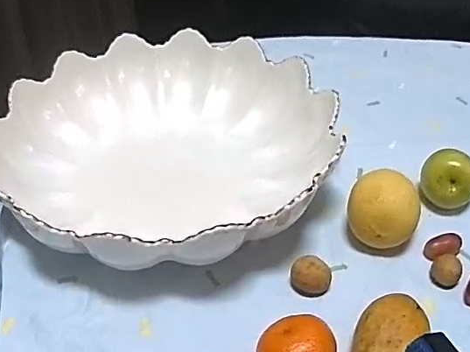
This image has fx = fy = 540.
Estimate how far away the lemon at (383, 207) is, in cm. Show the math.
Real span ≈ 5.6 cm
Edge pixels: (383, 169), (383, 249)
Span in the image = 249 - 169 = 80 px
Distance = focal length × real span / span in the image = 540 × 5.6 / 80 = 37.8 cm
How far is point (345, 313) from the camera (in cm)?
33.7
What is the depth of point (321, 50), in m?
0.610
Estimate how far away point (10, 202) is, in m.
0.344
